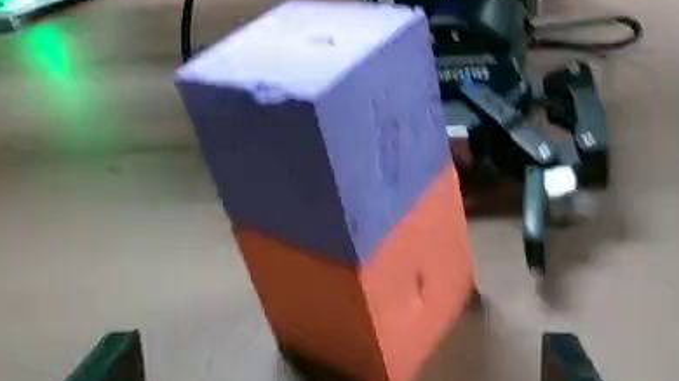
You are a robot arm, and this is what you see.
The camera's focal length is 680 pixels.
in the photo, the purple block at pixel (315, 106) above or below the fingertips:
above
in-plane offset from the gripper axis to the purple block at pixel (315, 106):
0.4 inches to the left and 2.0 inches up
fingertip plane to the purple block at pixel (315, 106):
1.2 inches
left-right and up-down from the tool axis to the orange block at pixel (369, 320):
0.1 inches to the right and 0.9 inches down
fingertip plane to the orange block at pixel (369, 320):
2.3 inches
